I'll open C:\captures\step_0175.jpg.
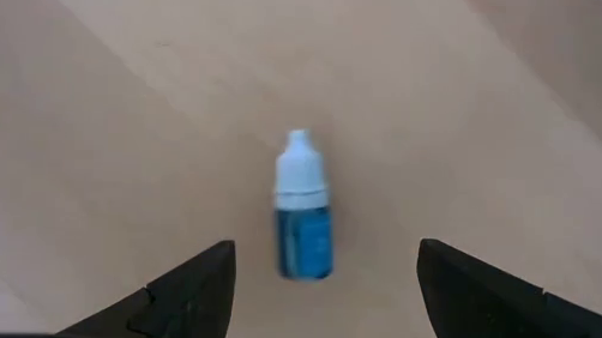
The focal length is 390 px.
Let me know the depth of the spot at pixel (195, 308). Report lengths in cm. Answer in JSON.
{"estimate_cm": 6.8}
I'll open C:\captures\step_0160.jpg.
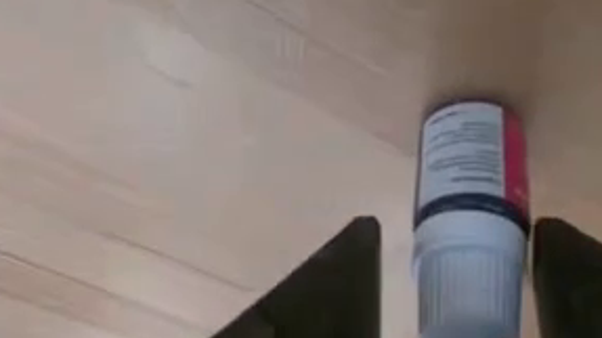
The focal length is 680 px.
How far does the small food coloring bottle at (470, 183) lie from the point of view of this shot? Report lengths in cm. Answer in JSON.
{"estimate_cm": 10.0}
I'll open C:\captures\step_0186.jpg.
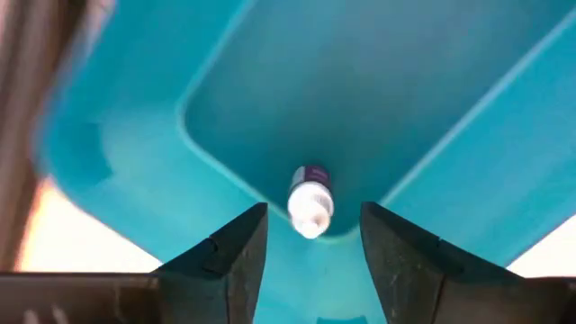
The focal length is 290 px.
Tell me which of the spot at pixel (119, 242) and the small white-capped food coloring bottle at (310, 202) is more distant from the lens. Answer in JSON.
{"estimate": "spot at pixel (119, 242)"}
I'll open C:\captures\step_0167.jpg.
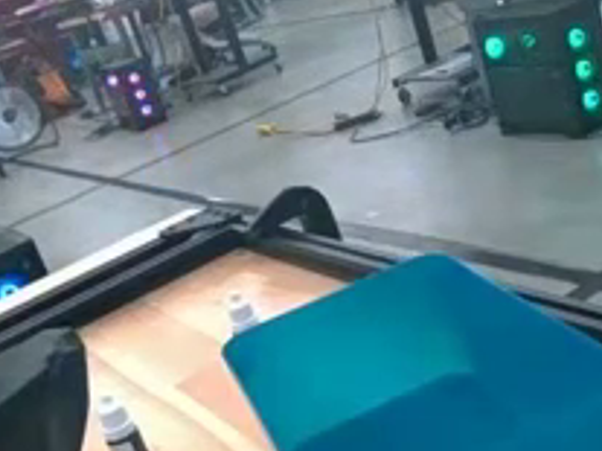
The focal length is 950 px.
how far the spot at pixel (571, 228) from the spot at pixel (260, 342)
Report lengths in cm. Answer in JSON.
{"estimate_cm": 233.3}
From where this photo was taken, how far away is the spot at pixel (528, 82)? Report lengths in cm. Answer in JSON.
{"estimate_cm": 347.8}
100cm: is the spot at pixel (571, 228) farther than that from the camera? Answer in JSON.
{"estimate": true}
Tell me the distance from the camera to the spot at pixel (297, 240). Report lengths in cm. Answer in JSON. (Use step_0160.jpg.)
{"estimate_cm": 15.2}
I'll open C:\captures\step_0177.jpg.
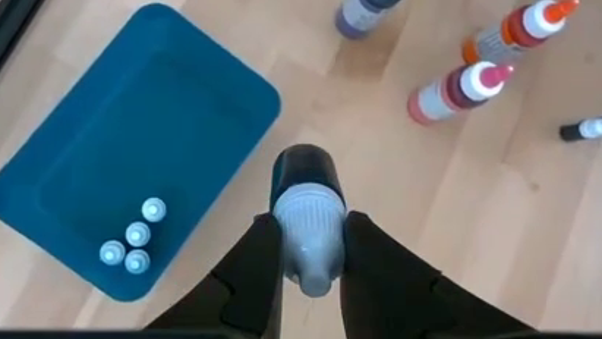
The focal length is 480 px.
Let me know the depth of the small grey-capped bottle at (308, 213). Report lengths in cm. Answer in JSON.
{"estimate_cm": 10.3}
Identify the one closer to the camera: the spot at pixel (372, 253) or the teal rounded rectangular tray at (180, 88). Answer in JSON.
{"estimate": "spot at pixel (372, 253)"}
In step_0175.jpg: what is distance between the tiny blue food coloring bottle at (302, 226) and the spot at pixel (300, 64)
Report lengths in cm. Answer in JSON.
{"estimate_cm": 5.7}
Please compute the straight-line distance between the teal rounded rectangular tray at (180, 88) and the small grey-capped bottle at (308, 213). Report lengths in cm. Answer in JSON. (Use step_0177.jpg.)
{"estimate_cm": 32.4}
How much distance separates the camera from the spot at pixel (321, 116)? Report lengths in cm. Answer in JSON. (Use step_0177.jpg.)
{"estimate_cm": 43.0}
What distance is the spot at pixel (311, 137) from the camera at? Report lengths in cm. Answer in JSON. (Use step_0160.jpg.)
{"estimate_cm": 12.6}
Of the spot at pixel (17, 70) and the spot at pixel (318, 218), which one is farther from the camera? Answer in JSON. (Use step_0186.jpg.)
{"estimate": "spot at pixel (17, 70)"}
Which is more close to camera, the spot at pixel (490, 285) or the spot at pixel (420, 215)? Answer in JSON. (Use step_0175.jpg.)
{"estimate": "spot at pixel (490, 285)"}
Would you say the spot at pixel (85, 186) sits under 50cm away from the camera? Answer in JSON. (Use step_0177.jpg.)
{"estimate": true}
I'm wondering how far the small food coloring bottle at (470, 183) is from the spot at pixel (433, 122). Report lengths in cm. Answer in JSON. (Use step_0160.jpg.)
{"estimate_cm": 1.6}
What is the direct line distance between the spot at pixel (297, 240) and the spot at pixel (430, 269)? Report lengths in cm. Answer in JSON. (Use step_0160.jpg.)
{"estimate_cm": 5.8}
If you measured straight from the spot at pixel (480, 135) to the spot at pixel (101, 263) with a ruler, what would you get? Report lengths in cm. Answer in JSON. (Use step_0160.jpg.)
{"estimate_cm": 10.6}
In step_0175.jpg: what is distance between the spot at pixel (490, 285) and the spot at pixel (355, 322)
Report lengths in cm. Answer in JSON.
{"estimate_cm": 8.8}
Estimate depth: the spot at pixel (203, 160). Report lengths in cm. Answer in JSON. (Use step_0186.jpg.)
{"estimate_cm": 15.0}
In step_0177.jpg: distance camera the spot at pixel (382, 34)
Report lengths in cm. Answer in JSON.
{"estimate_cm": 45.3}
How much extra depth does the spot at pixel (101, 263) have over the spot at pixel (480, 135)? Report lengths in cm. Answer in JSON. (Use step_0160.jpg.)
{"estimate_cm": 6.9}
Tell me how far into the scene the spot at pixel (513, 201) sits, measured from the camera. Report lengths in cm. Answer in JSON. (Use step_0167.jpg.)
{"estimate_cm": 302.2}
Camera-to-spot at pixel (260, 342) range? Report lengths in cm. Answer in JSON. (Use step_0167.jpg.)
{"estimate_cm": 49.0}
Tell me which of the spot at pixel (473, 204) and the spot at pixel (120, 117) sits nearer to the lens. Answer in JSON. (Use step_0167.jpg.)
{"estimate": "spot at pixel (473, 204)"}
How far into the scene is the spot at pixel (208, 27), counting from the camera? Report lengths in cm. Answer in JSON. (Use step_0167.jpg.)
{"estimate_cm": 469.7}
